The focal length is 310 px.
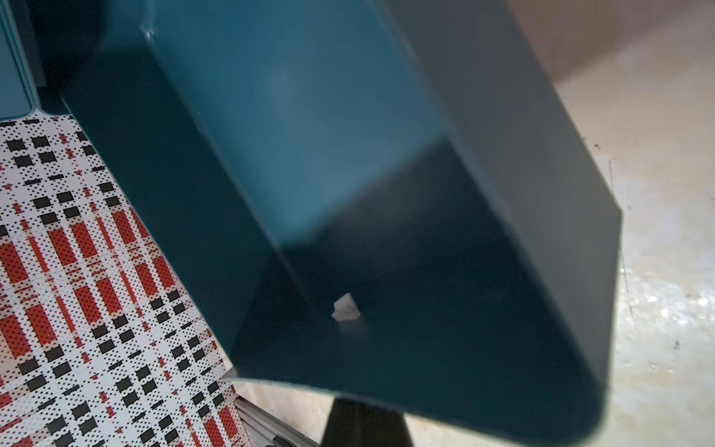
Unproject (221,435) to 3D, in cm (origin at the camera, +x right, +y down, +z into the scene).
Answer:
(-31.6, 45.9, 74.5)

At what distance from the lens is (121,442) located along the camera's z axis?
0.633 meters

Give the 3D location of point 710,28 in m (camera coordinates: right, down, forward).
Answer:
(0.117, -0.061, 0.101)

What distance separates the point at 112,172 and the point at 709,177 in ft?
0.876

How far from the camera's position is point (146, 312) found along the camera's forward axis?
0.687 meters

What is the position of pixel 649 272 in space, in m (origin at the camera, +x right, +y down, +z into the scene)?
(0.127, 0.020, 0.135)

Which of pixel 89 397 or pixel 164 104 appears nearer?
pixel 164 104

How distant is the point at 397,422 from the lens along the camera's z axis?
7.3 cm

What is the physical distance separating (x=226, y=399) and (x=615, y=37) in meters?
0.889

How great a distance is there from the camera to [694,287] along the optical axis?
0.416 ft

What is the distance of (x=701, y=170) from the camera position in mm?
114

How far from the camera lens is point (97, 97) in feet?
0.547

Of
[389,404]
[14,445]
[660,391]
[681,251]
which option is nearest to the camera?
[389,404]

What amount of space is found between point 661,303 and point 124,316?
82.7cm

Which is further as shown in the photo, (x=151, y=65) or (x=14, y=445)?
(x=14, y=445)

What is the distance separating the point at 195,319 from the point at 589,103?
2.689 ft

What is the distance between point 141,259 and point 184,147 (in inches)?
25.25

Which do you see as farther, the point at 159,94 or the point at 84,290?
the point at 84,290

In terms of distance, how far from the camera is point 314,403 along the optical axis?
43.6cm

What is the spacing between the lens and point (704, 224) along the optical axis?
0.389 ft

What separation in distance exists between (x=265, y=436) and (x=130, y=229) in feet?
1.645

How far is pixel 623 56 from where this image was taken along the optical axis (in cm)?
11.7

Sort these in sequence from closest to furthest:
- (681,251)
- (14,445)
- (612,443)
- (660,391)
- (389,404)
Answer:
(389,404)
(681,251)
(660,391)
(612,443)
(14,445)
